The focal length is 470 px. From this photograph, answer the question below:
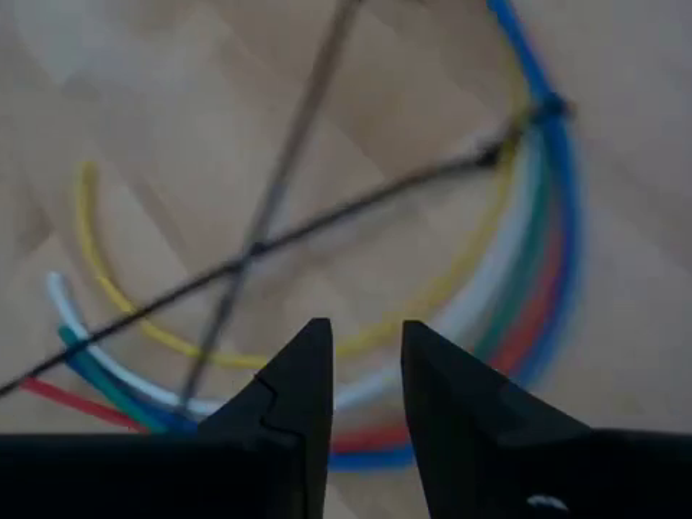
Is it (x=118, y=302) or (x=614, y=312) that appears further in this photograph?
(x=118, y=302)

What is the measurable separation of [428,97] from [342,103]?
0.036 metres

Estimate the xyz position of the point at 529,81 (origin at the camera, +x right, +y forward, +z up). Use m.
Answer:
(0.068, 0.181, 0.067)

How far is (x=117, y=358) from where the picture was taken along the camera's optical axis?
206 mm

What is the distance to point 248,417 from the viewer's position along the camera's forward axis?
0.063 m

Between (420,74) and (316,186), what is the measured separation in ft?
0.203

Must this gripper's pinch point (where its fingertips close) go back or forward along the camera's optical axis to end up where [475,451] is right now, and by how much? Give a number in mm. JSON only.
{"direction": "back", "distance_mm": 45}

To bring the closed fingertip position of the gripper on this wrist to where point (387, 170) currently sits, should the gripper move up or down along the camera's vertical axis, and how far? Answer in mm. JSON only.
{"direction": "up", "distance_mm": 54}

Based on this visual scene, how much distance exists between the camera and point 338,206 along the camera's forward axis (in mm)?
192

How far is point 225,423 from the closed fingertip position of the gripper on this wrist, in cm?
5.2

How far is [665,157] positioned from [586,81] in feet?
0.125

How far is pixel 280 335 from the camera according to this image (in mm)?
187

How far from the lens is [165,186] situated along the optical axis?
0.218m

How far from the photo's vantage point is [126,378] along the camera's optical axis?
0.664 feet

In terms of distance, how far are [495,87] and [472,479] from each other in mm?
157

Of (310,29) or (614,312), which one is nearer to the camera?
(614,312)

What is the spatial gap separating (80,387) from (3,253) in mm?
92

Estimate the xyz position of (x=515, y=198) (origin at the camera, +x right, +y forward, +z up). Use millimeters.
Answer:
(60, 174, 22)

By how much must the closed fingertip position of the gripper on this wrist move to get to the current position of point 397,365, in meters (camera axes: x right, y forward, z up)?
(0.016, 0.063, -0.019)

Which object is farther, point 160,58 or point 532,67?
point 160,58

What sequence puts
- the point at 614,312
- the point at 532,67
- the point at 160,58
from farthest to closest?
the point at 160,58 → the point at 532,67 → the point at 614,312

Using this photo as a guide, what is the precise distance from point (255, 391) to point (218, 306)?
0.435 ft

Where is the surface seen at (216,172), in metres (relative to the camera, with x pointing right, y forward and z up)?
(-0.059, 0.211, 0.040)

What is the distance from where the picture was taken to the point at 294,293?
0.189 metres

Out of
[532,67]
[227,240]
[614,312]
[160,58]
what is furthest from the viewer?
[160,58]

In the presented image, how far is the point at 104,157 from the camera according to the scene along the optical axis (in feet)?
0.762

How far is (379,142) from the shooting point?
193 millimetres
